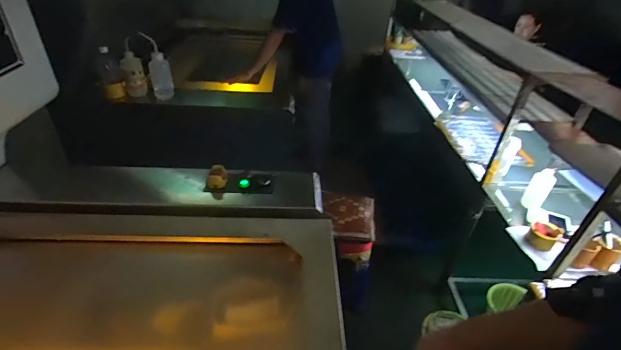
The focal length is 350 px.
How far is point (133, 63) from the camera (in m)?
1.34
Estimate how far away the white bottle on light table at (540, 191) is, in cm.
142.8
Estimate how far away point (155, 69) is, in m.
1.33
